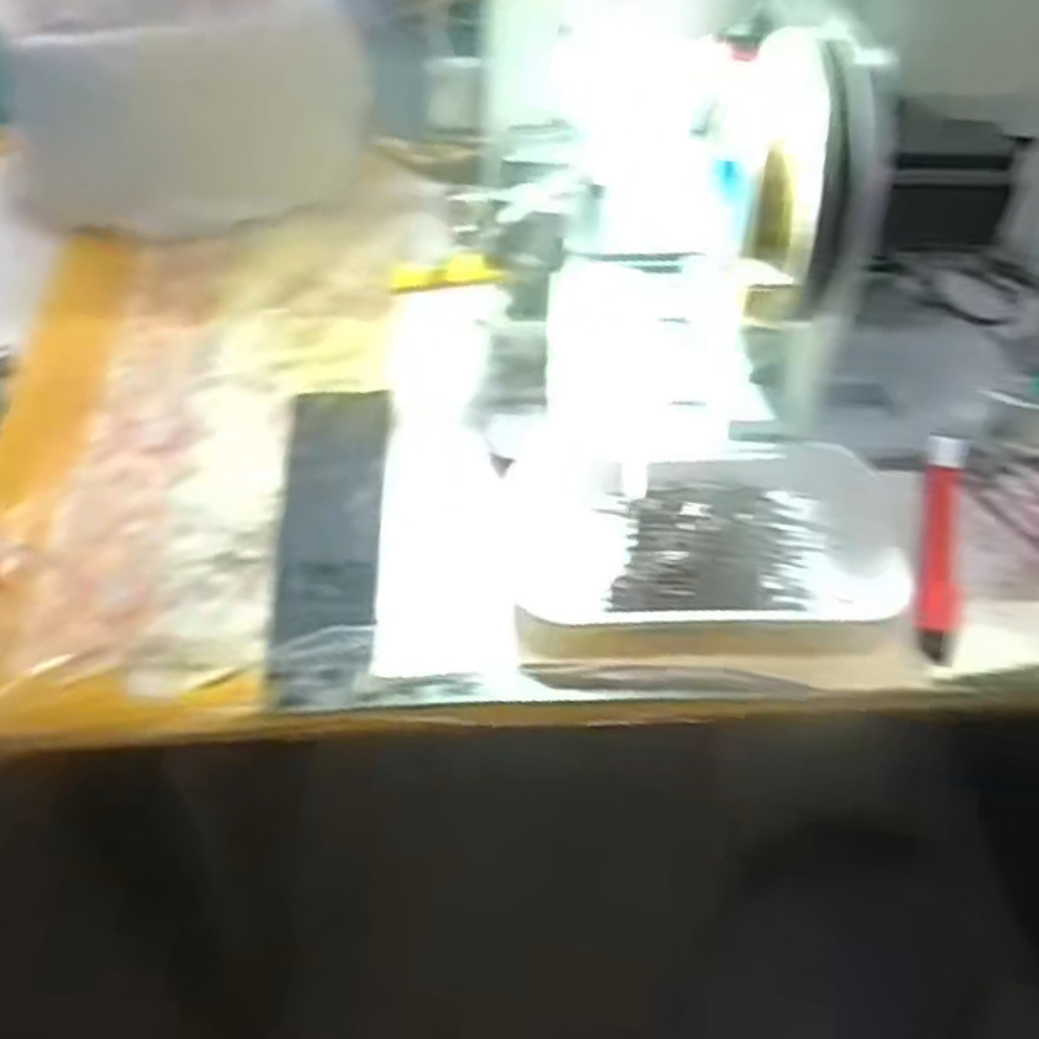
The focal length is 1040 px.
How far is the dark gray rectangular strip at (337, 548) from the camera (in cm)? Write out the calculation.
Opposite edges: (341, 393), (316, 704)
Physical span across the line of sight ≈ 15.0 cm
Span in pixels = √((341 - 316)² + (704 - 393)²) = 312 px
Depth = focal length × physical span / span in pixels = 1040 × 15.0 / 312 = 50.0 cm
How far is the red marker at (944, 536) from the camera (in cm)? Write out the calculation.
Opposite edges: (945, 435), (935, 664)
Physical span across the line of sight ≈ 10.7 cm
Span in pixels = √((945 - 935)² + (664 - 435)²) = 229 px
Depth = focal length × physical span / span in pixels = 1040 × 10.7 / 229 = 48.6 cm
